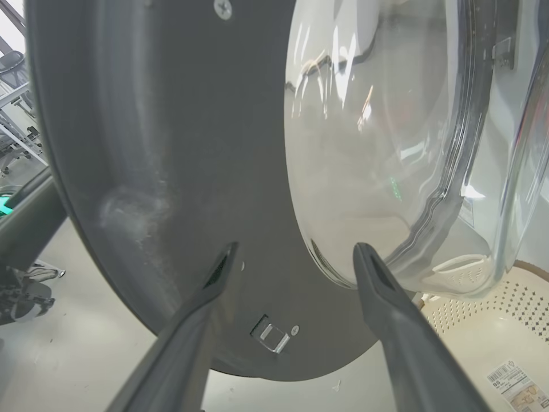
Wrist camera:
### Is the spot at pixel (514, 380) farther from the camera than the spot at pixel (146, 273), or is it the other way around?
The spot at pixel (514, 380).

### Is the spot at pixel (541, 301) farther from the camera than the spot at pixel (466, 311), or is it the other way around?
The spot at pixel (466, 311).

### Checking: how far is the spot at pixel (499, 345) from my camera right now?
18.0in.

### What's the distance to the spot at pixel (530, 276) from the camera position?
15.9in.

### What's the straight distance from the spot at pixel (514, 380) over to the spot at pixel (529, 337)?
3.0in.

### Checking: how far is the spot at pixel (529, 337) from my camera right now?
17.3in.

### Give the 3D distance separating the spot at pixel (499, 345) and the spot at pixel (466, 311).
2.9in.

